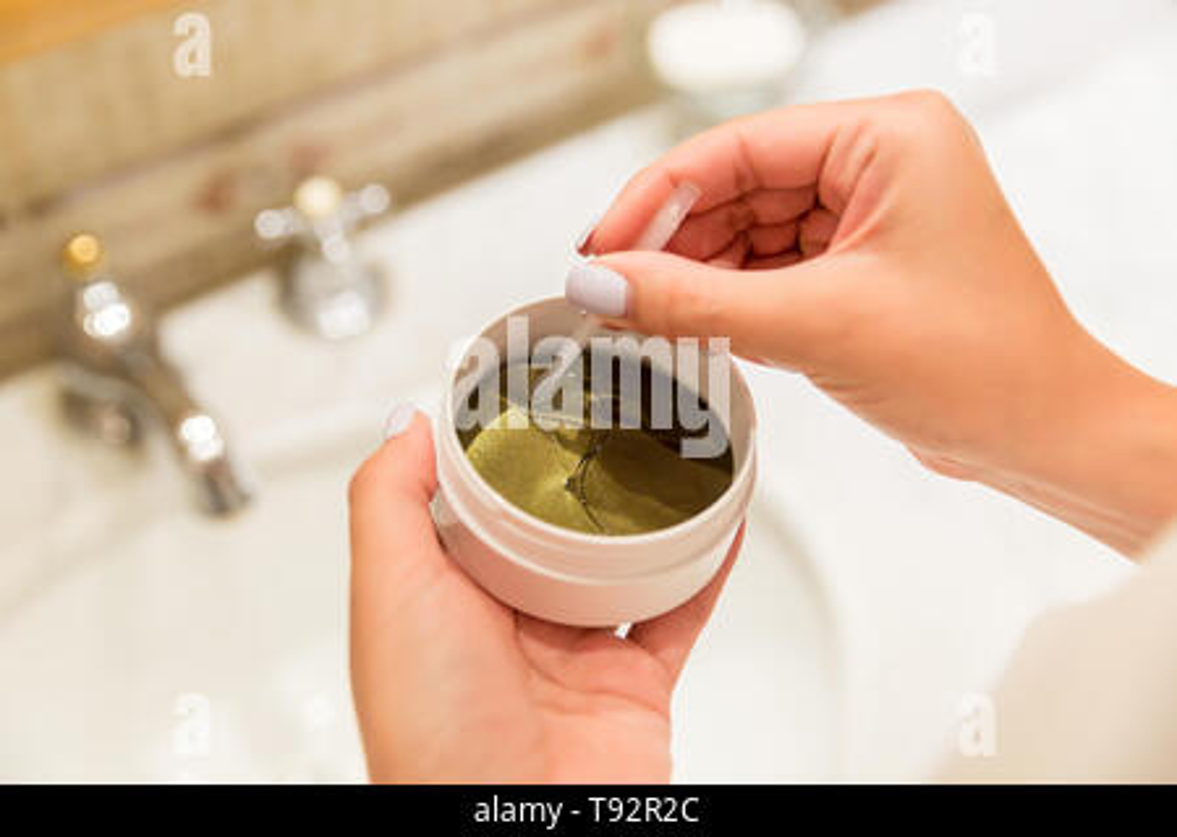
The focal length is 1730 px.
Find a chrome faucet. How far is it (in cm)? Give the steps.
Location: (134, 380)
Opposite edges: (64, 249), (226, 513)
Size in the image = √((226 − 64)² + (513 − 249)²) = 310 px
Physical size ≈ 9.8 cm
Depth = focal length × physical size ÷ size in the image = 1730 × 9.8 ÷ 310 = 54.7 cm
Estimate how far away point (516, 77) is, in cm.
63.3
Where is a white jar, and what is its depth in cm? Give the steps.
Location: (568, 553)
Opposite edges: (438, 477), (723, 558)
Size in the image = √((723 − 438)² + (558 − 477)²) = 296 px
Physical size ≈ 7.4 cm
Depth = focal length × physical size ÷ size in the image = 1730 × 7.4 ÷ 296 = 43.2 cm
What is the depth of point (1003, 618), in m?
0.556
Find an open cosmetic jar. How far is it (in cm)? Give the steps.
Location: (592, 469)
Opposite edges: (438, 443), (749, 493)
Size in the image = √((749 − 438)² + (493 − 443)²) = 315 px
Physical size ≈ 8.2 cm
Depth = focal length × physical size ÷ size in the image = 1730 × 8.2 ÷ 315 = 45.0 cm
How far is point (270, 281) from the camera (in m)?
0.613
